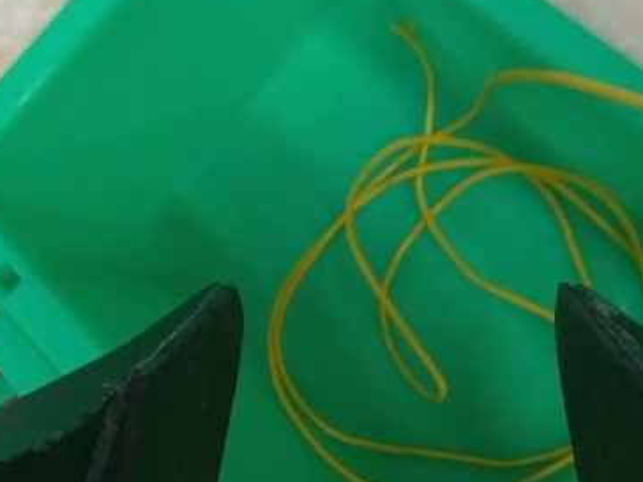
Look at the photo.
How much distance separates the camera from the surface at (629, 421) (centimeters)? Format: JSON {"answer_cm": 10.0}
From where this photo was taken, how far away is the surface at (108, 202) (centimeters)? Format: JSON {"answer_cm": 21.8}
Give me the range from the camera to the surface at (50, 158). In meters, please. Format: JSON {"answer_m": 0.192}
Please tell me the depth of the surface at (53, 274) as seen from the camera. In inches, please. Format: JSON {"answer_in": 7.0}
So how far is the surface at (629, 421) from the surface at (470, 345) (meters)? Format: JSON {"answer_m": 0.112}
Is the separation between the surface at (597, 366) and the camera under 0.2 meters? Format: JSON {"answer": true}
